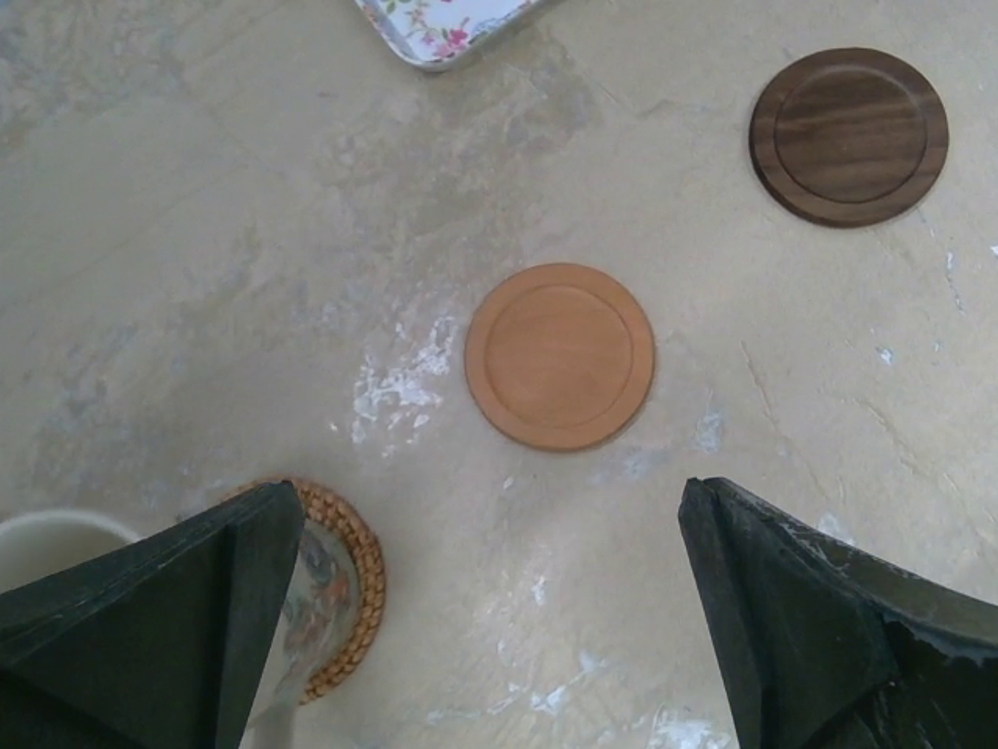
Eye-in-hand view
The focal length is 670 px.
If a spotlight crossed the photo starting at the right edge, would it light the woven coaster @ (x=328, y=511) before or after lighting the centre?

After

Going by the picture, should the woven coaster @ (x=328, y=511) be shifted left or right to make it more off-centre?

Left

